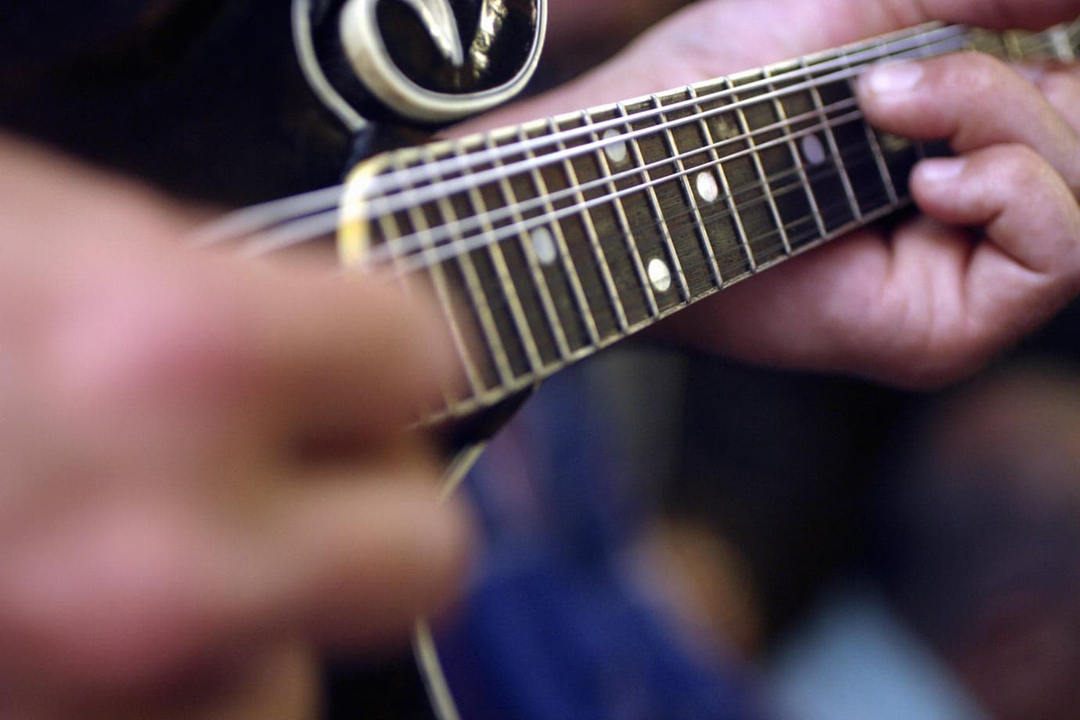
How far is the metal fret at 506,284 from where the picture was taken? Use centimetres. 15.4 centimetres
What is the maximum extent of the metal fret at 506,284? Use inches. 1.5 inches
